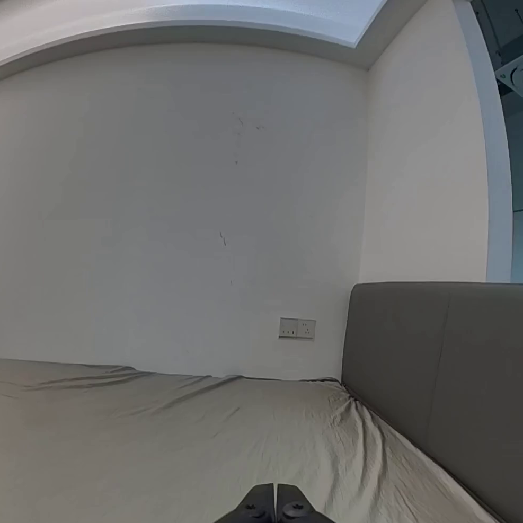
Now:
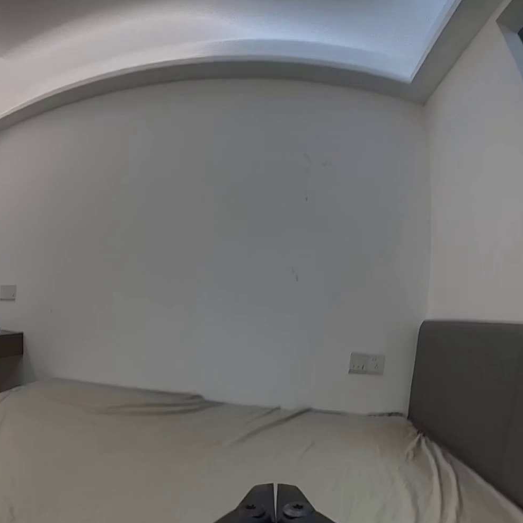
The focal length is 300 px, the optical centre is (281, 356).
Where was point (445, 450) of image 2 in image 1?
[375, 415]
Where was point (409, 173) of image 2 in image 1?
[346, 138]
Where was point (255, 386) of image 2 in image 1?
[185, 354]
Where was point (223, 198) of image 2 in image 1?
[152, 165]
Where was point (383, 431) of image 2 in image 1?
[314, 396]
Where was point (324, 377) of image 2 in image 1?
[254, 343]
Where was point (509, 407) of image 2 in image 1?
[435, 369]
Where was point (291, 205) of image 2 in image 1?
[220, 171]
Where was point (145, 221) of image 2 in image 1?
[75, 192]
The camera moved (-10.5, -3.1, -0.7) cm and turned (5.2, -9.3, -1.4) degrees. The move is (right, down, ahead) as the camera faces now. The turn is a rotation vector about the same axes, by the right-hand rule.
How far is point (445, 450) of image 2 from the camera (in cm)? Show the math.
Match in image 1: (375, 415)
Lens distortion: too large to triangulate
Depth by eye ≈ 100.8 cm
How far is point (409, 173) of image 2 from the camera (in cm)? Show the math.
Match in image 1: (346, 138)
Lens distortion: too large to triangulate
Depth by eye ≈ 132.9 cm
